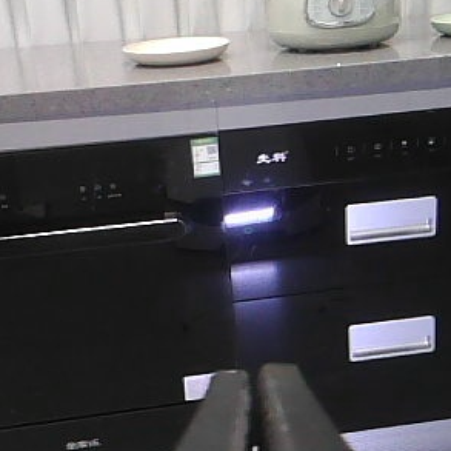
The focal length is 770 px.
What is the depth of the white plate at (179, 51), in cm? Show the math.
Physical span ≈ 17.9 cm
Edges: (123, 51), (223, 51)
Span in pixels = 223 - 123 = 100 px
Depth = focal length * physical span / span in pixels = 770 * 17.9 / 100 = 137.8 cm
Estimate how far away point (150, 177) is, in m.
1.262
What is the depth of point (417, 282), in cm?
140.0
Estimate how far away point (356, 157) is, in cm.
129.8
